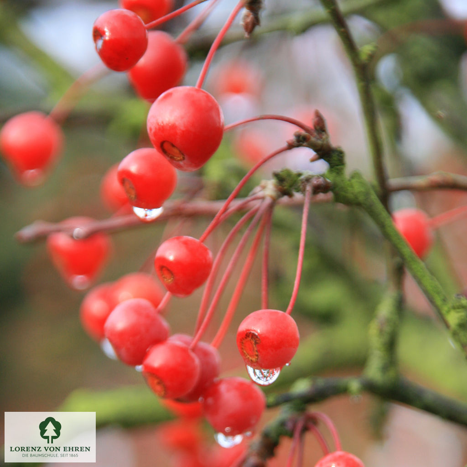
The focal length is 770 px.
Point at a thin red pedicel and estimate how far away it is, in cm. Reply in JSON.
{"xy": [240, 283], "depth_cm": 13.8}
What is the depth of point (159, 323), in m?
0.132
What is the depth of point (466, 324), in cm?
11.7
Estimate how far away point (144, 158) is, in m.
0.128
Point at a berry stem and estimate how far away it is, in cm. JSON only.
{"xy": [230, 269], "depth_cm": 13.2}
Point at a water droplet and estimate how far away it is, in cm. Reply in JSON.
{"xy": [147, 213], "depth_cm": 14.0}
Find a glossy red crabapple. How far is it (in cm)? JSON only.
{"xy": [185, 126], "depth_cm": 11.3}
